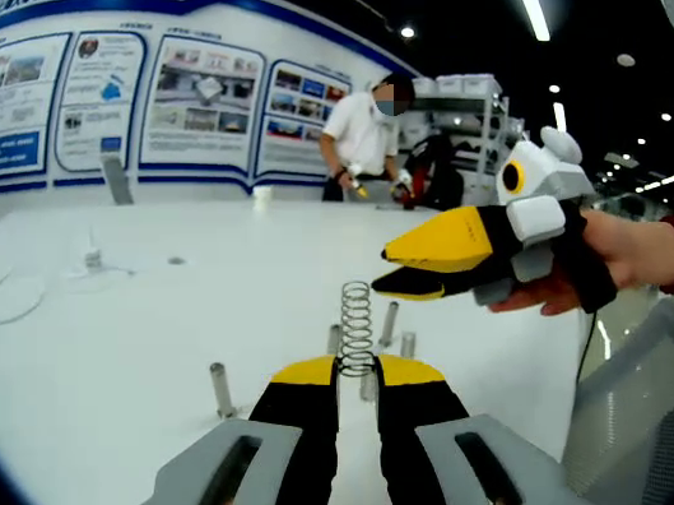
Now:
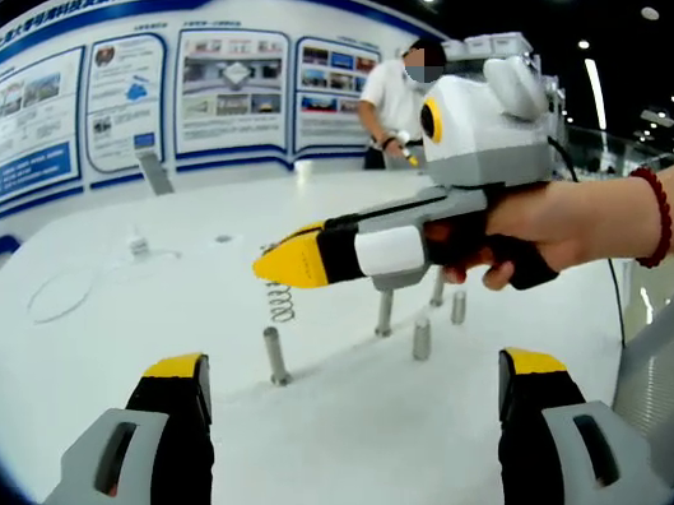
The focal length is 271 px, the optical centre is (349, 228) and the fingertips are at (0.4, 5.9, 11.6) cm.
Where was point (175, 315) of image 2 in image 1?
[123, 338]
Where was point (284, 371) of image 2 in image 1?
[230, 406]
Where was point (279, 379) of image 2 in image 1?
[226, 414]
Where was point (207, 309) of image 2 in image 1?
[154, 335]
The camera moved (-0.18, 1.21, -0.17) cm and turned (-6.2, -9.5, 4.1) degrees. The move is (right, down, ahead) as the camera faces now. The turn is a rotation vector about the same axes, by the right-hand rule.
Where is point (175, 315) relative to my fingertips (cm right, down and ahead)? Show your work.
In image 1: (123, 338)
Lens distortion: too large to triangulate
Depth ≈ 26.0 cm
Right of the camera ≈ -20.6 cm
Down from the camera ≈ 10.3 cm
From the fingertips = (right, down, depth) − fingertips = (-20.6, 10.3, 26.0) − (0.4, 5.9, 11.6) = (-21.0, 4.4, 14.4) cm
Between the fingers? no
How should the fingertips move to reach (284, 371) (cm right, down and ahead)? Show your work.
In image 1: (230, 406)
Lens distortion: too large to triangulate
Depth ≈ 19.1 cm
Right of the camera ≈ -5.2 cm
Down from the camera ≈ 11.5 cm
From the fingertips = (right, down, depth) − fingertips = (-5.2, 11.5, 19.1) − (0.4, 5.9, 11.6) = (-5.6, 5.6, 7.5) cm
Between the fingers? no
